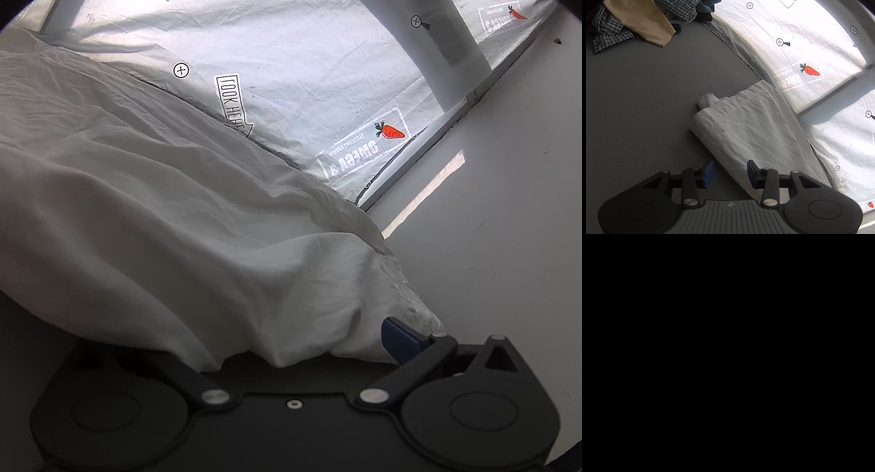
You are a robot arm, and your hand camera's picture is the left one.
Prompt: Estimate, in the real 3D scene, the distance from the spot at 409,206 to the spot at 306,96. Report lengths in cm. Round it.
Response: 34 centimeters

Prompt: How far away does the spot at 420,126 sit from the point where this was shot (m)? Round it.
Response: 0.52 meters

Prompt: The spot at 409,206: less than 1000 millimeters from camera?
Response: yes

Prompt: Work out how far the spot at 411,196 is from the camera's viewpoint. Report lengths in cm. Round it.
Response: 60 centimeters

